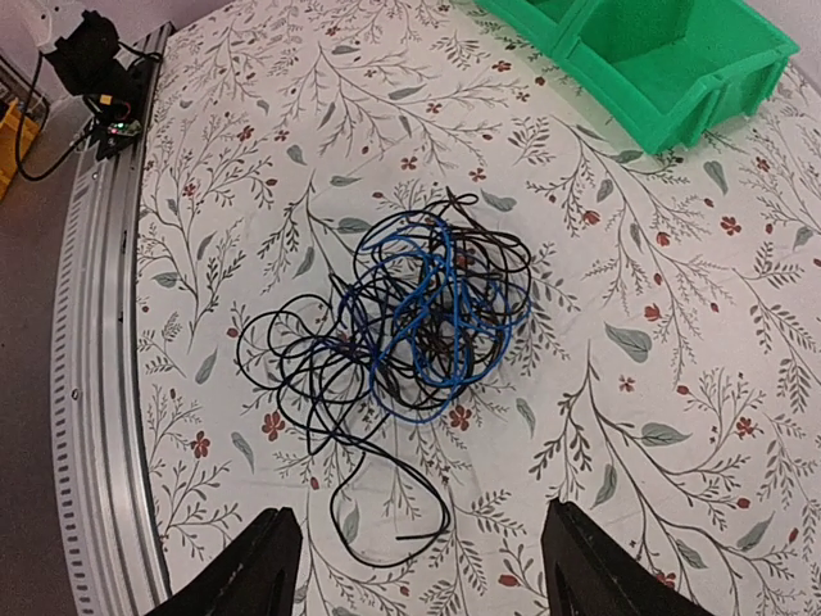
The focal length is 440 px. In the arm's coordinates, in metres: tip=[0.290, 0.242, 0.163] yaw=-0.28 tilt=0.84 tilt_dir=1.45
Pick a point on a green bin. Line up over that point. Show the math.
Green bin: pixel (676, 67)
Where the gripper would land: (466, 494)
Gap right in the image ~ 0.226 m
Gap up in the image ~ 0.327 m
Image right, in the arm's axes = (cos(yaw), sin(yaw)) = (cos(-0.28), sin(-0.28)) = (0.961, -0.276)
Image up, in the arm's axes = (-sin(yaw), cos(yaw)) = (0.276, 0.961)
Move = gap right * image right + gap up * image up = 0.226 * (0.961, -0.276) + 0.327 * (0.276, 0.961) = (0.307, 0.252) m
New position = tip + move = (0.290, 0.242) + (0.307, 0.252) = (0.597, 0.494) m
Length of the move = sqrt(0.307**2 + 0.252**2) = 0.397 m
Lined up to begin with (within 0.02 m)? 0.397 >= 0.02, so no
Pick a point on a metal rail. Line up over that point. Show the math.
Metal rail: pixel (116, 561)
Where the gripper would land: (466, 494)
Gap right in the image ~ -0.277 m
Gap up in the image ~ -0.076 m
Image right, in the arm's axes = (cos(yaw), sin(yaw)) = (cos(-0.28), sin(-0.28)) = (0.961, -0.276)
Image up, in the arm's axes = (-sin(yaw), cos(yaw)) = (0.276, 0.961)
Move = gap right * image right + gap up * image up = -0.277 * (0.961, -0.276) + (-0.076) * (0.276, 0.961) = (-0.287, 0.003) m
New position = tip + move = (0.290, 0.242) + (-0.287, 0.003) = (0.003, 0.245) m
Length of the move = sqrt((-0.287)**2 + 0.003**2) = 0.287 m
Lined up to begin with (within 0.02 m)? 0.287 >= 0.02, so no
